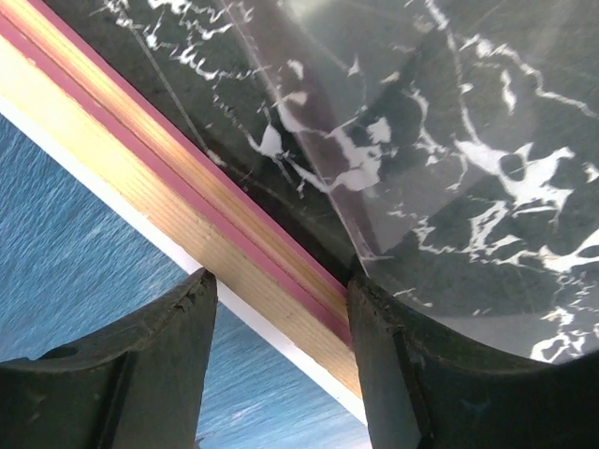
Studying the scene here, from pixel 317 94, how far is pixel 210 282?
72 millimetres

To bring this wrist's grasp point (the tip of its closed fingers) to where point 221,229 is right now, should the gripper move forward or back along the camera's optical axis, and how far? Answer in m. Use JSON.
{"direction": "back", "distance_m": 0.020}

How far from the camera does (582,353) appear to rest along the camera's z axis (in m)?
0.155

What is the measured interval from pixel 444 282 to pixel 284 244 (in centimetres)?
5.9

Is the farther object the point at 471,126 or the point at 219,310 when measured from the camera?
the point at 219,310

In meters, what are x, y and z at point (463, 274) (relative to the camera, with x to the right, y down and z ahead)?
(0.058, 0.018, 0.144)

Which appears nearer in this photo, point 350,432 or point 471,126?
point 471,126

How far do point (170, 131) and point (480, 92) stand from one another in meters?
0.092

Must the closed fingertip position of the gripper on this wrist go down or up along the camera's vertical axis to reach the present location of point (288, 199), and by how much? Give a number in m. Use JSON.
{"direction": "up", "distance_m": 0.028}

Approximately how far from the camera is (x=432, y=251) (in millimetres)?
141

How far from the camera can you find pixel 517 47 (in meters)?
0.107

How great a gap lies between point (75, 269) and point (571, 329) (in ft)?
0.635

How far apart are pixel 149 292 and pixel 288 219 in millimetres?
68

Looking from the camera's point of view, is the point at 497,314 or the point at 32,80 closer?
the point at 32,80

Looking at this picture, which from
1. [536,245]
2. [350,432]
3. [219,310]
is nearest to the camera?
[536,245]

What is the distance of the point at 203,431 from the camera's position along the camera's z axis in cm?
21.0

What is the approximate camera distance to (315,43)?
0.368ft

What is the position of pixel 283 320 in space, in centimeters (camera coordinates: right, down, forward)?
(-0.6, 3.3, 14.1)

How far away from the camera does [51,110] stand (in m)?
0.113

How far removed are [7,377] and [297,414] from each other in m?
0.172

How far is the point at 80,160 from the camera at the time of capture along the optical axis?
0.120 meters

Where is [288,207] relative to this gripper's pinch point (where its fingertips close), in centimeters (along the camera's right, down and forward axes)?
(0.3, -2.5, -1.0)

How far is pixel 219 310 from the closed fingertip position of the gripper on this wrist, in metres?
0.033

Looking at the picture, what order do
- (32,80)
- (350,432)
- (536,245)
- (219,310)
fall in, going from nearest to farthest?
(32,80) → (536,245) → (219,310) → (350,432)

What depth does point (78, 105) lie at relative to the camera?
0.113 meters

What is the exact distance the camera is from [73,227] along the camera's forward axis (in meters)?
0.151

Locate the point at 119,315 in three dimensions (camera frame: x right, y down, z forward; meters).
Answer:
(-0.078, 0.040, 0.172)
